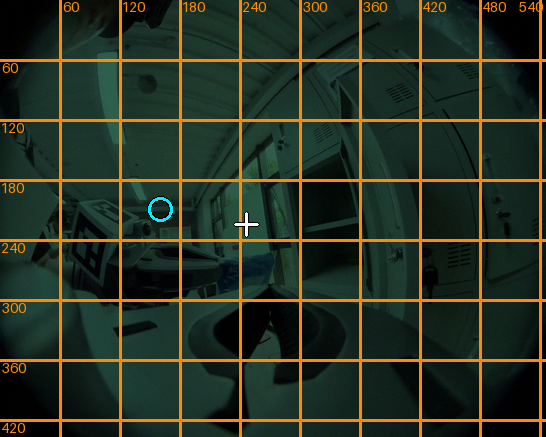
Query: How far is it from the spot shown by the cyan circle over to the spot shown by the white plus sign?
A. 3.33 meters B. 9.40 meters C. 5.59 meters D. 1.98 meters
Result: A.
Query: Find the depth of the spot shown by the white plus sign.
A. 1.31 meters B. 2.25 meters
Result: B.
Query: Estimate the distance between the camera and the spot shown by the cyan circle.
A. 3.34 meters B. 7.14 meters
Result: A.
